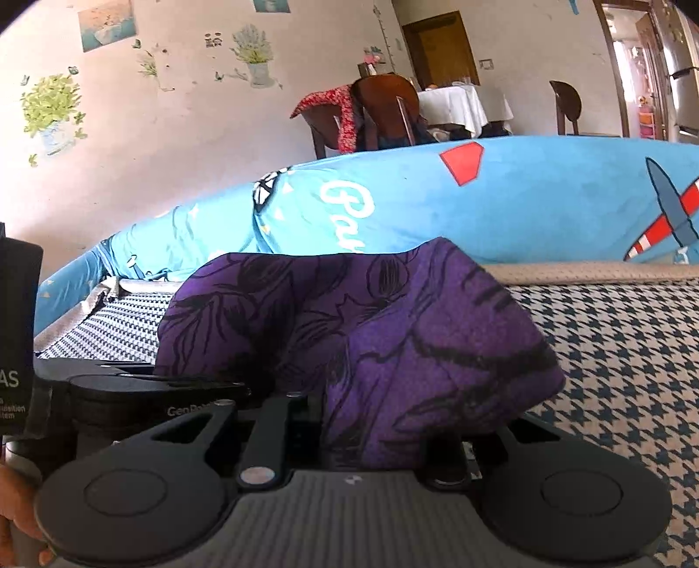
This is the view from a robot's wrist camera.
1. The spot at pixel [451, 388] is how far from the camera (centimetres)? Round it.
About 6cm.
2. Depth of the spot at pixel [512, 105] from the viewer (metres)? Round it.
About 2.93m.
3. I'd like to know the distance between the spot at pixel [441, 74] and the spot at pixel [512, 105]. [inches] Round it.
About 40in.
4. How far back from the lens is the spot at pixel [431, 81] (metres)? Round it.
About 3.40m.
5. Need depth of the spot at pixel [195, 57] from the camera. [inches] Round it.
About 49in.
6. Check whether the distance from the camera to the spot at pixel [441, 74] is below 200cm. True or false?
False.
